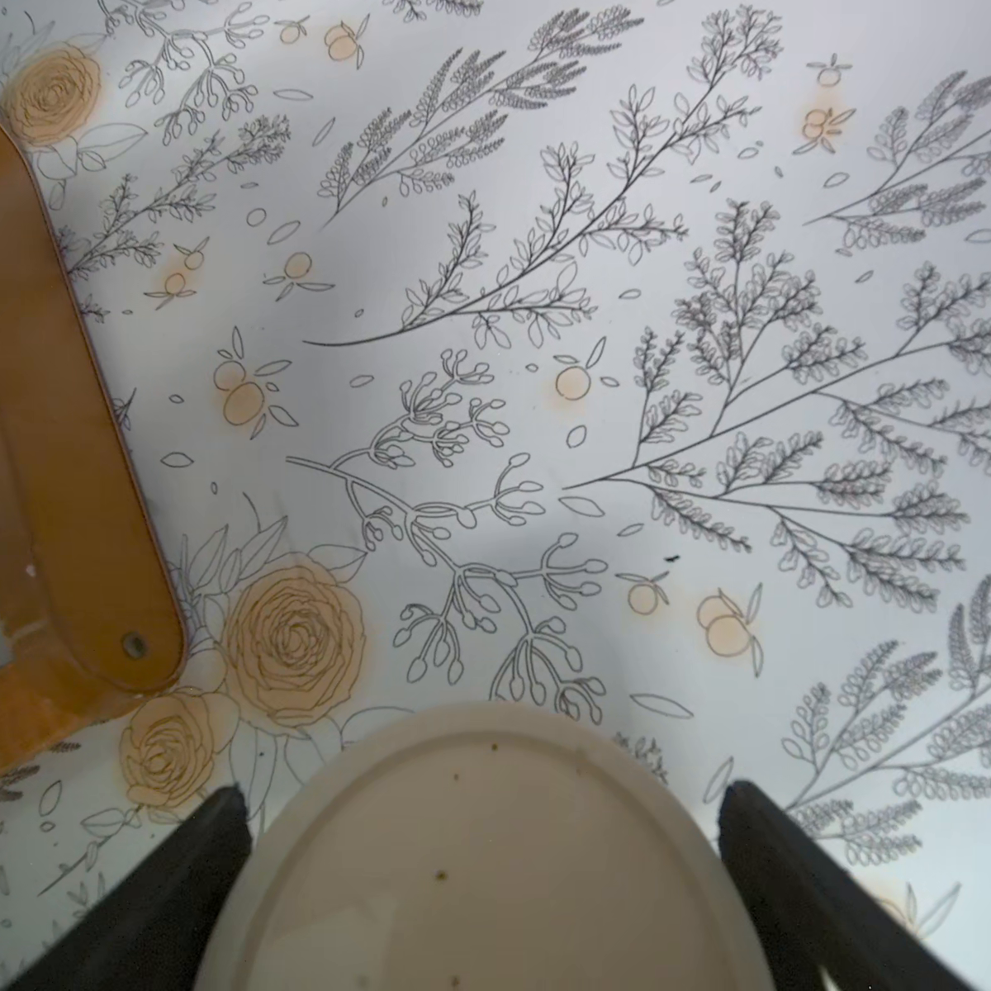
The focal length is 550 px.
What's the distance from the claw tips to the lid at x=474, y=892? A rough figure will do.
~0.02 m.
